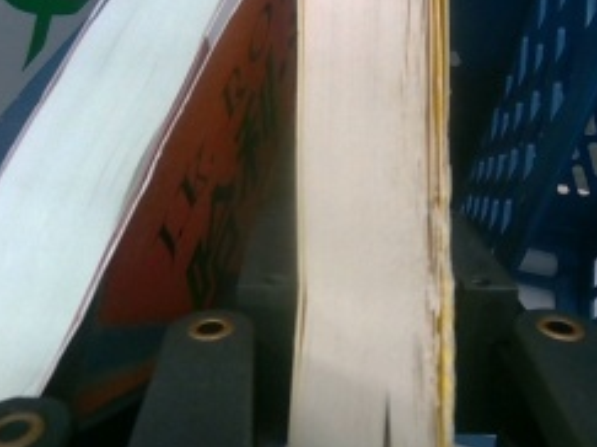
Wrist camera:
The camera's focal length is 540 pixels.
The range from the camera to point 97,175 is 6.5 cm.
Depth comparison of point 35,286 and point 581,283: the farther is point 581,283.
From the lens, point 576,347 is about 6.8 cm away.
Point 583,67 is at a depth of 10.1 cm.
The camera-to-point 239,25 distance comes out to 8.3 cm.
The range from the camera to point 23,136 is 6.8 cm.
